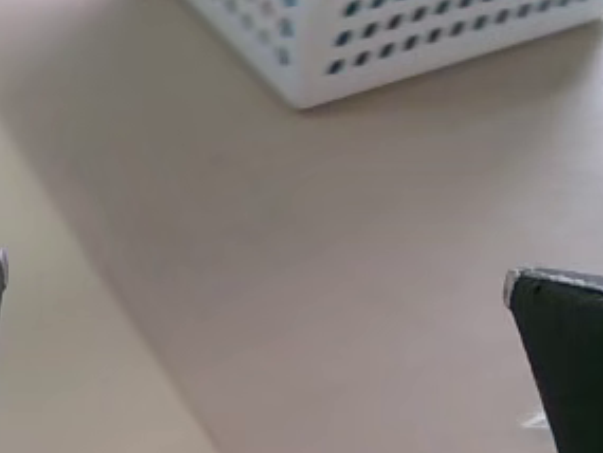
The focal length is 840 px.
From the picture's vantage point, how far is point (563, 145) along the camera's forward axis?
0.39 metres

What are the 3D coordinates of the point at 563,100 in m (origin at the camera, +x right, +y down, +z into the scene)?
(0.125, -0.060, 0.419)

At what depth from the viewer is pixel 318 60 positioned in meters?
0.35

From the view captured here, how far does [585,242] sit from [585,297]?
267mm

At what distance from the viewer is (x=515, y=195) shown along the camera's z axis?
14.17 inches

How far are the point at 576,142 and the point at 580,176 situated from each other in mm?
25

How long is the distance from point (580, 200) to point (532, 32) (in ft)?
0.38

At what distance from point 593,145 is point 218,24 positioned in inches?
7.09

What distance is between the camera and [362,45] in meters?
0.37

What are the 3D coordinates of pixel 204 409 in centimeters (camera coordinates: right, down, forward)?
(-3.0, 5.6, 25.6)

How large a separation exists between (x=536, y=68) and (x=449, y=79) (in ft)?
0.17

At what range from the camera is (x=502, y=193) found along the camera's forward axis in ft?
1.18

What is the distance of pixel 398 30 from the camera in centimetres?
37.6

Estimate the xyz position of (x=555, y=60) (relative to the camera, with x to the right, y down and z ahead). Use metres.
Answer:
(0.128, -0.084, 0.443)

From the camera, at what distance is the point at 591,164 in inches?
15.15

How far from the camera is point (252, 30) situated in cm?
37.3

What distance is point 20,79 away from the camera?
0.35 meters
